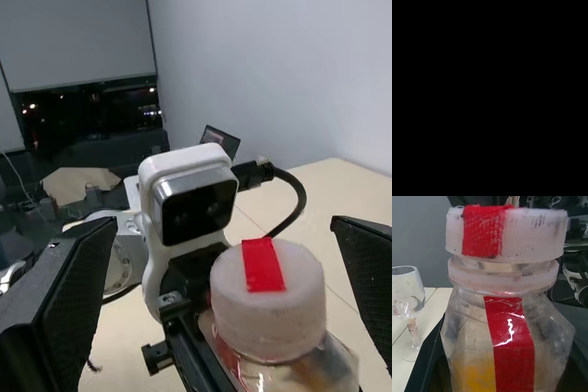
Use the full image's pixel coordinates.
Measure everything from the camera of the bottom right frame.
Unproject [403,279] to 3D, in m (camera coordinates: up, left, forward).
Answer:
(0.021, 0.131, 0.233)

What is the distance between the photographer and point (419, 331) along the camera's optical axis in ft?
1.193

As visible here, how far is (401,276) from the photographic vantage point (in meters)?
0.228

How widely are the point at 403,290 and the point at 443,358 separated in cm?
21.5

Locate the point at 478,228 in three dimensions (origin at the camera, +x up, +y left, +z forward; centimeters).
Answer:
(2.4, 0.4, 5.9)

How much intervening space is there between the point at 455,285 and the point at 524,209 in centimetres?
3.8

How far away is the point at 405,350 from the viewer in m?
0.313

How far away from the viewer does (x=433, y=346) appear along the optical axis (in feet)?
0.204

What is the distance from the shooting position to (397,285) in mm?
232

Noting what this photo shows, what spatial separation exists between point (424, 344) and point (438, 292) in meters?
0.511

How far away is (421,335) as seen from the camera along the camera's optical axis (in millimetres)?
352

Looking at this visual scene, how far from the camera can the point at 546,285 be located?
0.065m

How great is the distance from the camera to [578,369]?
0.062 meters

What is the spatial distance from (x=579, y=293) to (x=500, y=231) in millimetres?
287
